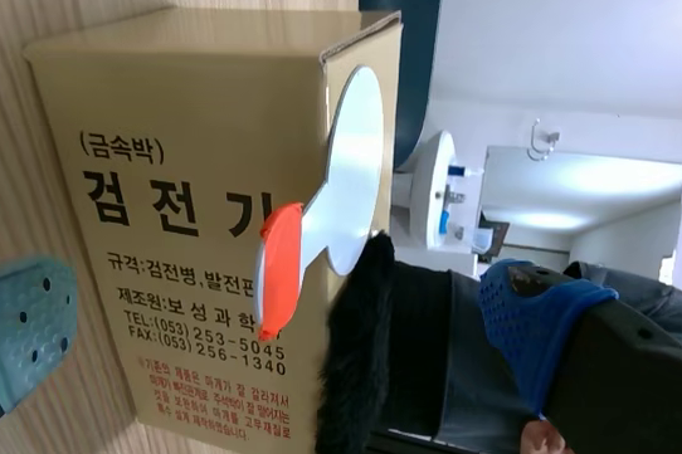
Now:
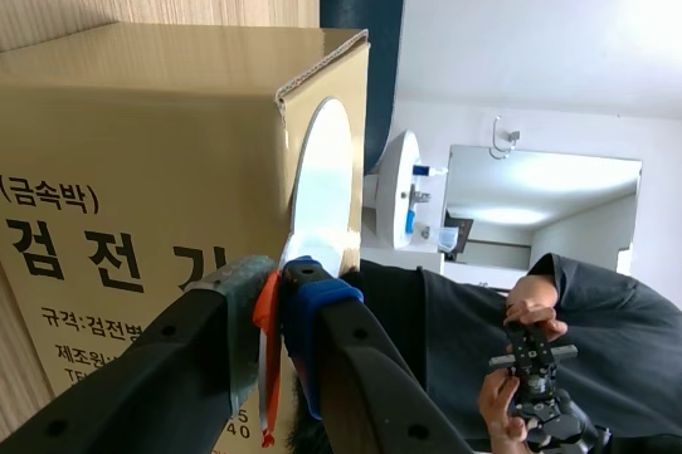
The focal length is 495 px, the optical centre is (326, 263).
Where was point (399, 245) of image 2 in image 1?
[432, 245]
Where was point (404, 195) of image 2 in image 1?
[438, 195]
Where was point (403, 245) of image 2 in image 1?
[436, 245]
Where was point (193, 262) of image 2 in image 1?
[242, 206]
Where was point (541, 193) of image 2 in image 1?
[581, 196]
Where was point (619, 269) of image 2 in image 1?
[661, 278]
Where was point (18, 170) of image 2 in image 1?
[97, 126]
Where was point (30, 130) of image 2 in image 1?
[110, 90]
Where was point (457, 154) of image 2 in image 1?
[494, 155]
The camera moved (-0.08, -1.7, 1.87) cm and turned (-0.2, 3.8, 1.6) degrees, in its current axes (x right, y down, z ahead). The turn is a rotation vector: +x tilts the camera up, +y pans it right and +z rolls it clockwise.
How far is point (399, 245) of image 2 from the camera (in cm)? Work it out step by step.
Match in image 1: (432, 245)
Lens distortion: small
Corrected for the turn = (432, 245) rotated by (0.2, -3.8, -1.6) degrees = (398, 241)
Shift in y = 241 - 245 = -4 px, too small to triangulate
Depth by eye ≈ 241.8 cm
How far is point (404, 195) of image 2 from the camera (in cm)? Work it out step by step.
Match in image 1: (438, 195)
Lens distortion: small
Corrected for the turn = (438, 195) rotated by (0.2, -3.8, -1.6) degrees = (402, 191)
Shift in y = 191 - 195 = -4 px, too small to triangulate
Depth by eye ≈ 240.6 cm
